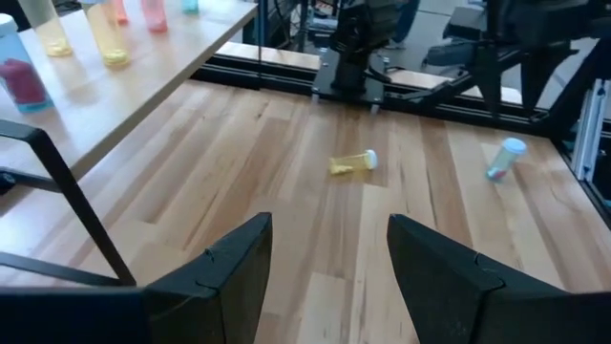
- Tell me whether pixel (94, 82) is closer to the camera than the yellow bottle near (353, 163).
- Yes.
- dist pixel (319, 219) to the yellow bottle near (353, 163) (centimeters)?
- 10 cm.
- From this vantage point, how far off is pixel (319, 219) (centimeters)?
- 36 cm.
- What is the depth value of pixel (586, 85) (centimeters)?
- 46 cm.
